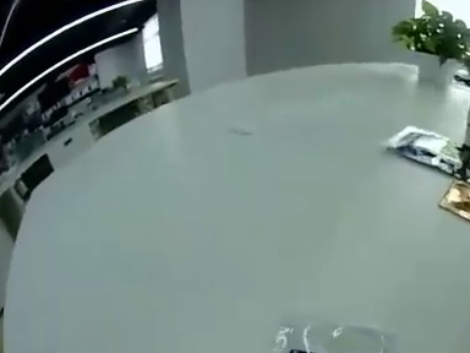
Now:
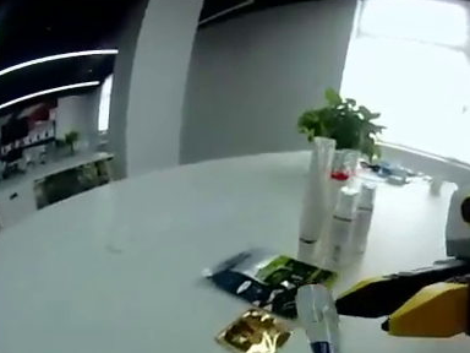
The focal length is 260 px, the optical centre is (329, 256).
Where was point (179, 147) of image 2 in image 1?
[246, 65]
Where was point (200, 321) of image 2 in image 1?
[411, 188]
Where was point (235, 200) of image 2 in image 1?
[359, 94]
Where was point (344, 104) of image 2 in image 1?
[441, 16]
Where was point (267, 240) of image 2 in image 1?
[424, 126]
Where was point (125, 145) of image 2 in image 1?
[187, 72]
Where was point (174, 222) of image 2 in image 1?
[307, 108]
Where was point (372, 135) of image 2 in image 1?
out of view
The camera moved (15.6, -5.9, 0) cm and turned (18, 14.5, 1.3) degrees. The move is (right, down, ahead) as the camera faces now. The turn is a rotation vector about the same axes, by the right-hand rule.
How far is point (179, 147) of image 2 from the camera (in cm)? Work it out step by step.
In image 1: (246, 65)
Lens distortion: too large to triangulate
Depth by eye: about 227.6 cm
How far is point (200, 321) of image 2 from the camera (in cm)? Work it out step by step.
In image 1: (411, 188)
Lens distortion: too large to triangulate
Depth by eye: about 25.3 cm
